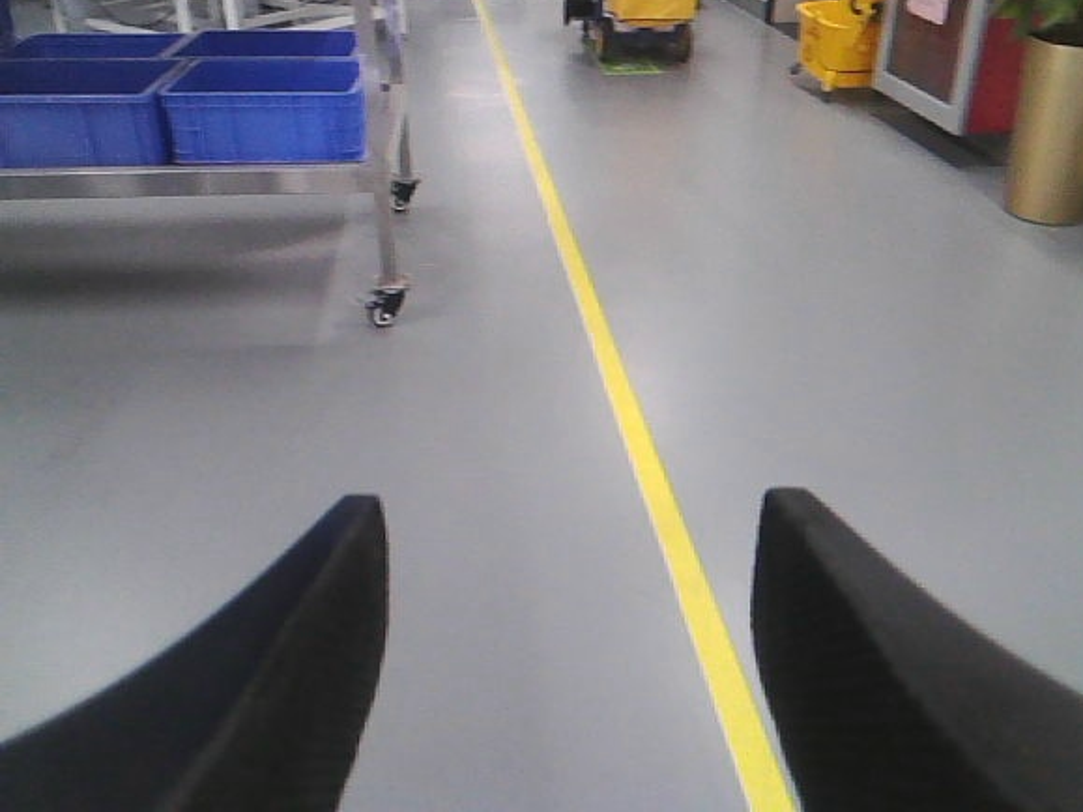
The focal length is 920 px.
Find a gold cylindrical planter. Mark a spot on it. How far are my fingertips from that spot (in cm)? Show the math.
Where the fingertips would meet: at (579, 552), depth ≈ 12.0 cm
Gold cylindrical planter: at (1074, 87), depth ≈ 268.9 cm
Ahead = object depth − fingertip depth = 268.9 − 12.0 = 256.9 cm
Right of the fingertips ≈ 143.3 cm
Down from the fingertips ≈ -71.0 cm
Total distance = √(ahead² + right² + down²) = √(256.9² + 143.3² + (-71.0)²) = 302.6 cm
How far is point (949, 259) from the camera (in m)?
2.662
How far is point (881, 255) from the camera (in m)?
2.673
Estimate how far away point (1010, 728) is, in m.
0.069
